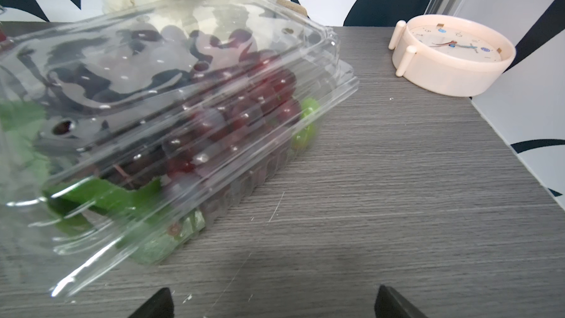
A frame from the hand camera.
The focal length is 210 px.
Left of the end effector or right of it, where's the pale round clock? right
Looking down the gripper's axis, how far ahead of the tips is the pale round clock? 8.9 inches
